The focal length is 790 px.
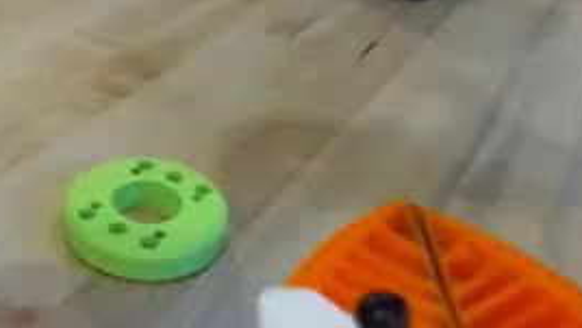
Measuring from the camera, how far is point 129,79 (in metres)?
0.567

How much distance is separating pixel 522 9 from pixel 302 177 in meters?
0.428

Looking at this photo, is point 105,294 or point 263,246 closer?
point 105,294

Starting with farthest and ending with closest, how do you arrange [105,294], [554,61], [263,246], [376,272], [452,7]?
[452,7], [554,61], [263,246], [105,294], [376,272]

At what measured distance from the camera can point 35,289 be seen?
1.243ft

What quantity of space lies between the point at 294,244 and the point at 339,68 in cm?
23.2

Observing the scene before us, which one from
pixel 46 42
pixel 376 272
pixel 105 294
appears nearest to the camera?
pixel 376 272

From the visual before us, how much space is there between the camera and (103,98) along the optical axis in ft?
1.764

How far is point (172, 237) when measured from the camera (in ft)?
1.317

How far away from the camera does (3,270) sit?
0.386 m

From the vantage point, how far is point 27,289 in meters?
0.378

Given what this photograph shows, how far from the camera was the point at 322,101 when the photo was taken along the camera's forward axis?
59.2 cm

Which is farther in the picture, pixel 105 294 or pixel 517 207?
pixel 517 207

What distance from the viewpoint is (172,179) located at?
45.3cm

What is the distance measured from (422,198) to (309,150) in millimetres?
81

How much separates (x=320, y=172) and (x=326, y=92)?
111mm

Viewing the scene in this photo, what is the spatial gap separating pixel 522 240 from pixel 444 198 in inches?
2.11

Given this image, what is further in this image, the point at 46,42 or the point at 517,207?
the point at 46,42

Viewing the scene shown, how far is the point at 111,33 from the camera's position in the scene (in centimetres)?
62.1

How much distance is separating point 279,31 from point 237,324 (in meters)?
0.352

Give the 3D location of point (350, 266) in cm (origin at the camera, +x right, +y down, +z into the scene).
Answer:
(1.2, 2.1, 16.1)

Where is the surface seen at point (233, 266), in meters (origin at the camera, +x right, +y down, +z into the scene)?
(-0.031, 0.055, 0.421)

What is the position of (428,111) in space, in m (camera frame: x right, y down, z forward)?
(0.103, -0.039, 0.609)
